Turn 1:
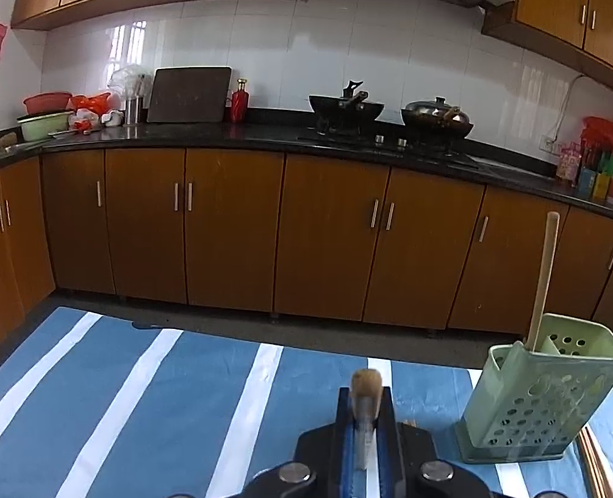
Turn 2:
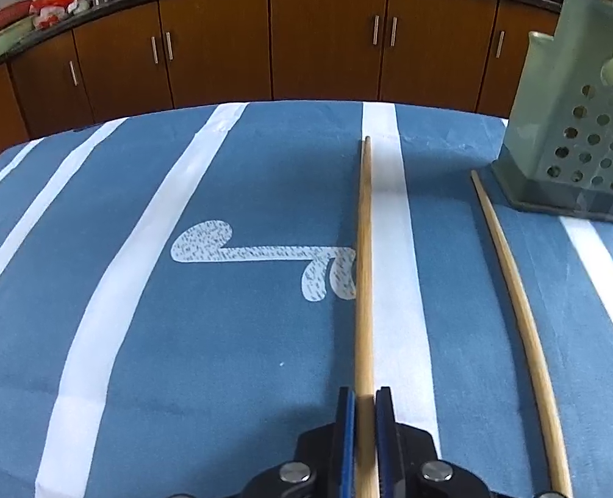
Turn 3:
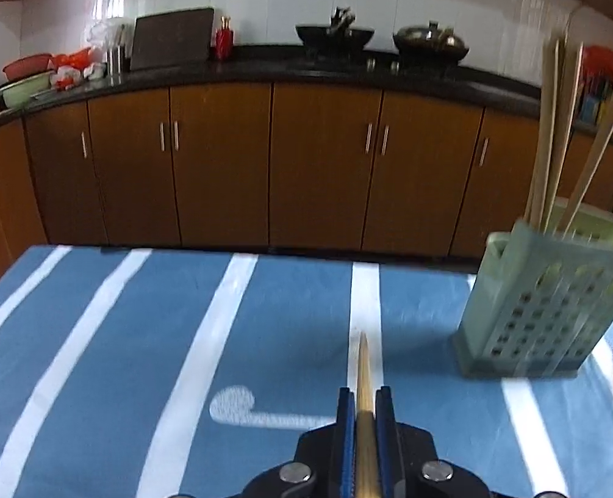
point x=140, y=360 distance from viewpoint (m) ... 0.29
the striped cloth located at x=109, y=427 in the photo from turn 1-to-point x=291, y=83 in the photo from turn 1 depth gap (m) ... 1.50
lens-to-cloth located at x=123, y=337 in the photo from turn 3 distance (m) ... 0.31
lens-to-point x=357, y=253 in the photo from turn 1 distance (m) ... 1.49
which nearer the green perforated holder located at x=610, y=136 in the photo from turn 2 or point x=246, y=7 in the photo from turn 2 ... green perforated holder located at x=610, y=136 in the photo from turn 2
